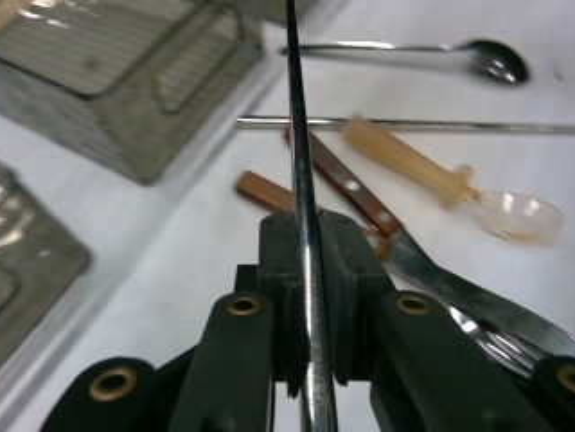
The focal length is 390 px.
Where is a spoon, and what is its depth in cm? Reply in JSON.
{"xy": [518, 216], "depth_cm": 21.4}
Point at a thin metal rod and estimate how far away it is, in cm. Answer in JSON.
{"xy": [318, 405], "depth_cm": 7.2}
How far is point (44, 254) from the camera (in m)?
0.193
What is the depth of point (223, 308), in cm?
7.1
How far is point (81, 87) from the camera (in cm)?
30.8
